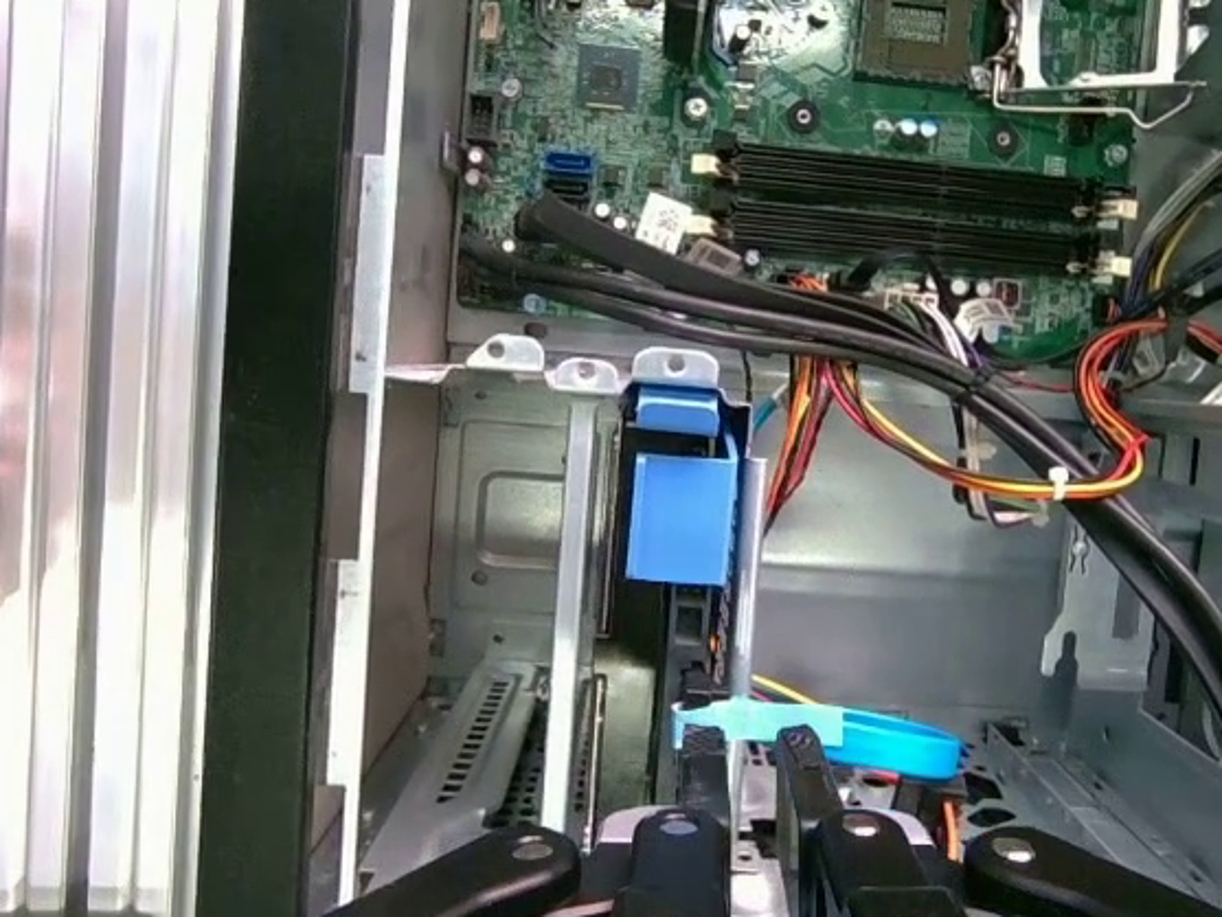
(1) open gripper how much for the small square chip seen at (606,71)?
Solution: It's about 22 millimetres across.
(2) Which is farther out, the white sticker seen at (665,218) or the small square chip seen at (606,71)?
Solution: It's the small square chip.
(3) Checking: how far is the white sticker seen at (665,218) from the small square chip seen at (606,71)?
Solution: The distance is about 96 millimetres.
